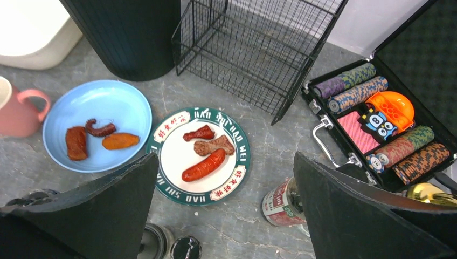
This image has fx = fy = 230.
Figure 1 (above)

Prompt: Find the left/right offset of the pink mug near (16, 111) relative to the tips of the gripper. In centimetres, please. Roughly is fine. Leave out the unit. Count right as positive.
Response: -36

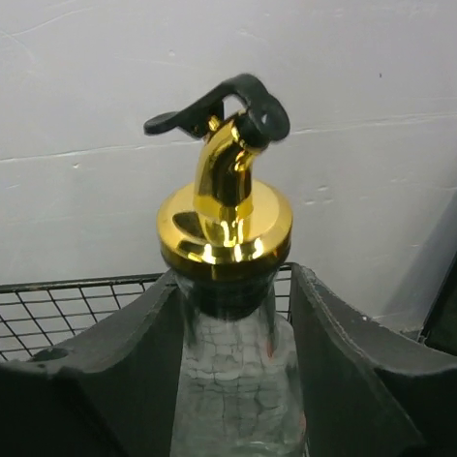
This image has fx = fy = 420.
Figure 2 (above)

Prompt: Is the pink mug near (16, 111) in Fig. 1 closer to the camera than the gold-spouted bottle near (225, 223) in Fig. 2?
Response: No

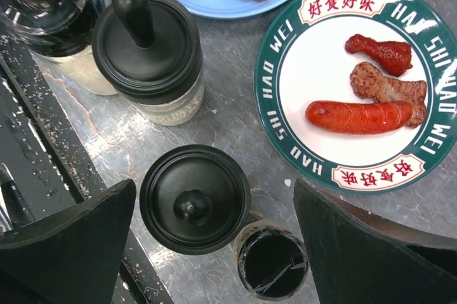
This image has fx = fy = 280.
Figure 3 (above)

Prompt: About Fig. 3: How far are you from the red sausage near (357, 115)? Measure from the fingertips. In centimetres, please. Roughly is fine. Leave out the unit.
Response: 16

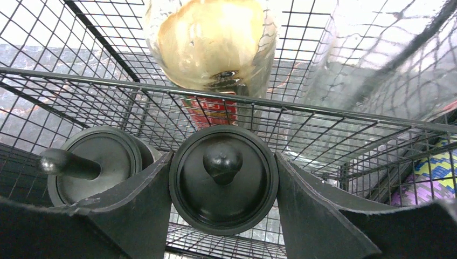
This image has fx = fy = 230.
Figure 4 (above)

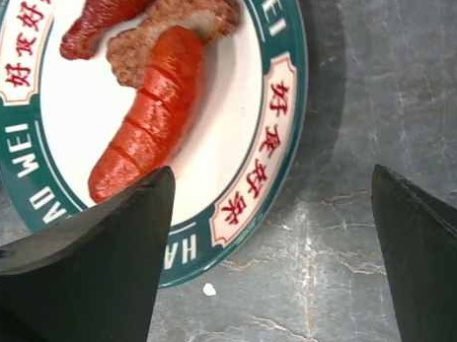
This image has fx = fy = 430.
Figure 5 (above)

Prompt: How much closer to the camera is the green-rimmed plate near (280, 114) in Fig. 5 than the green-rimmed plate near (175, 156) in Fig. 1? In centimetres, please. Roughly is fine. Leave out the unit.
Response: 28

